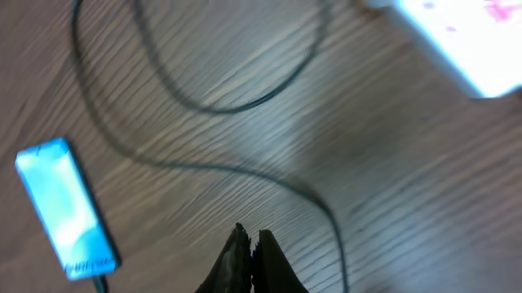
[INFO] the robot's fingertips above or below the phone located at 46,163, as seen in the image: below
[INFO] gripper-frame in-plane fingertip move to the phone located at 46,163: 23 cm to the left / 6 cm down
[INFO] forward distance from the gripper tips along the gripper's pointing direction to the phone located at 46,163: 18 cm
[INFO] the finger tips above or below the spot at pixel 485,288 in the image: above
